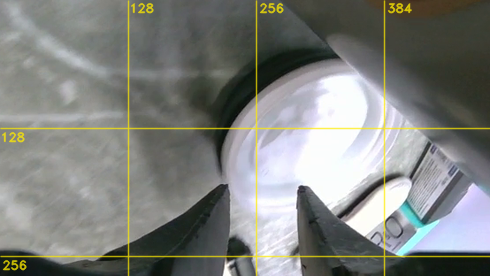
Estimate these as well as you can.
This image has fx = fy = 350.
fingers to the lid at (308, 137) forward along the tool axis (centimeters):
5.0
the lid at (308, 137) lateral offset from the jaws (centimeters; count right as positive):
2.4
